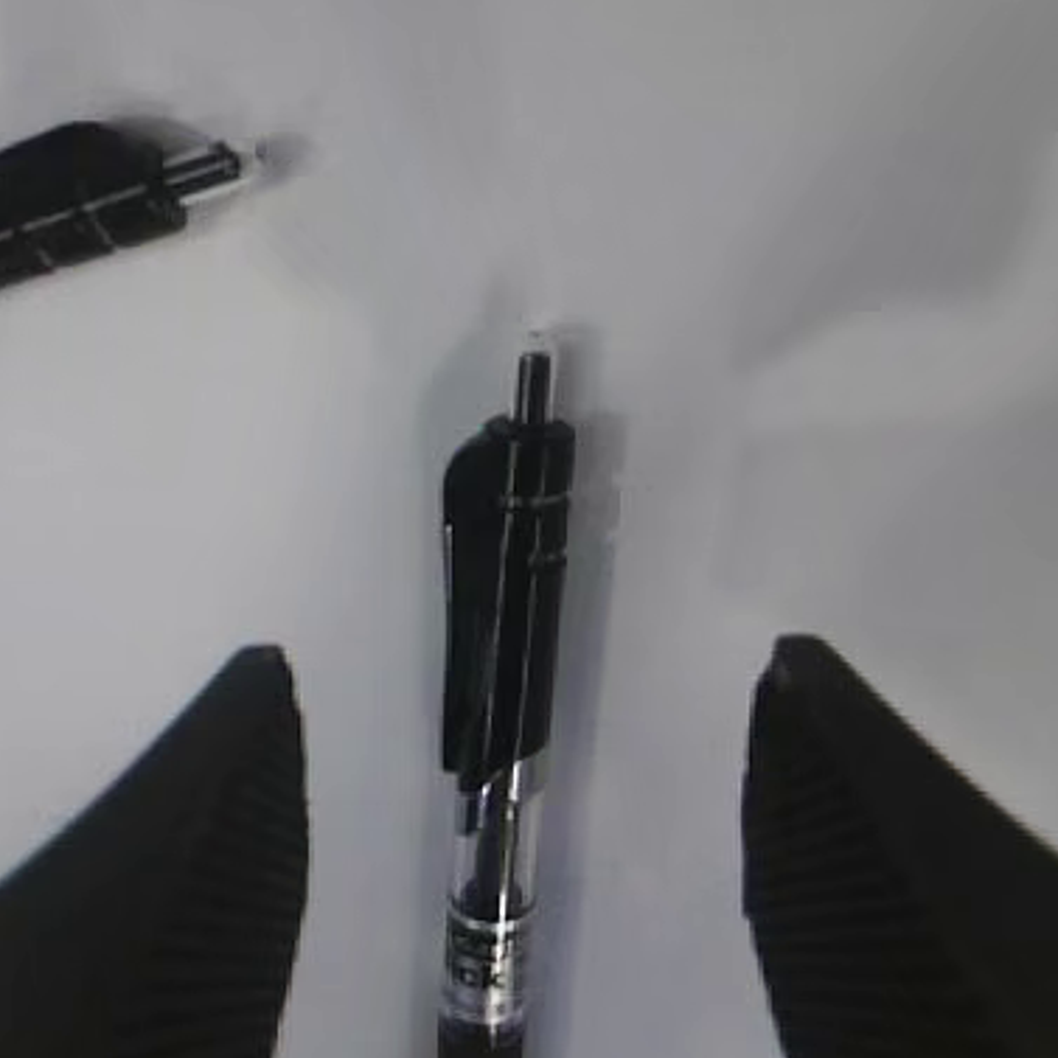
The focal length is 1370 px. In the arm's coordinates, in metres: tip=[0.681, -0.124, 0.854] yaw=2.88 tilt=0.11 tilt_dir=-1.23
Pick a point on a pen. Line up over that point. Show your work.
Pen: at (506, 489)
Where the gripper would land: (530, 477)
Gap right in the picture ~ -0.003 m
Gap up in the picture ~ -0.001 m
Picture right, in the arm's axes = (cos(yaw), sin(yaw)) = (cos(2.88), sin(2.88)) = (-0.966, 0.259)
Picture up, in the arm's axes = (-sin(yaw), cos(yaw)) = (-0.259, -0.966)
Move = gap right * picture right + gap up * picture up = -0.003 * (-0.966, 0.259) + (-0.001) * (-0.259, -0.966) = (0.003, 0.000) m
Target = tip + move = (0.681, -0.124) + (0.003, 0.000) = (0.684, -0.124) m
Distance to move = sqrt(0.003**2 + 0.000**2) = 0.003 m
Lined up before moving (within 0.02 m)? 0.003 < 0.02, so yes
